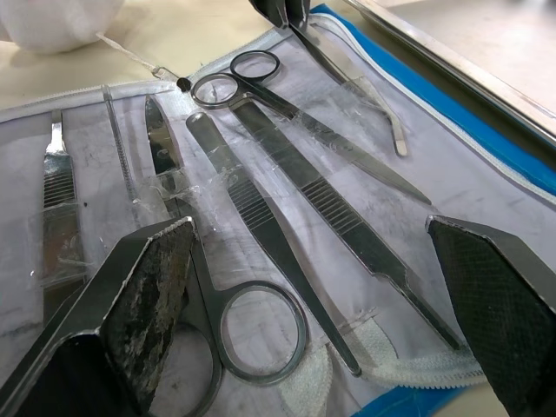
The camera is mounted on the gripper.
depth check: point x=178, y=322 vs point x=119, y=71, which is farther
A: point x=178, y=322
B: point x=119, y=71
B
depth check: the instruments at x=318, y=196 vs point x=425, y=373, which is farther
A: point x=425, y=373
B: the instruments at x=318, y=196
B
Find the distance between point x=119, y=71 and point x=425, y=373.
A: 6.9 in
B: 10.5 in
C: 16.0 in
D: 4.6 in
A
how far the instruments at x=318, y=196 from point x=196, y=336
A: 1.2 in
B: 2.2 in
B
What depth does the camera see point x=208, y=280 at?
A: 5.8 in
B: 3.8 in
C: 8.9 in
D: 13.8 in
B
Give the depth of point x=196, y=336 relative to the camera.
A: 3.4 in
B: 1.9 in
A
